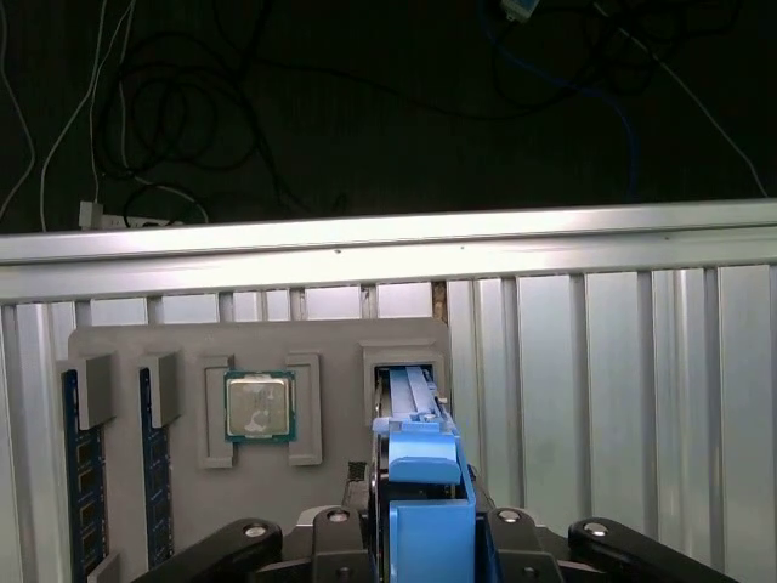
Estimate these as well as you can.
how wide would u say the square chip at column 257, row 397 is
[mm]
35 mm
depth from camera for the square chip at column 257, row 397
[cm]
25.1 cm
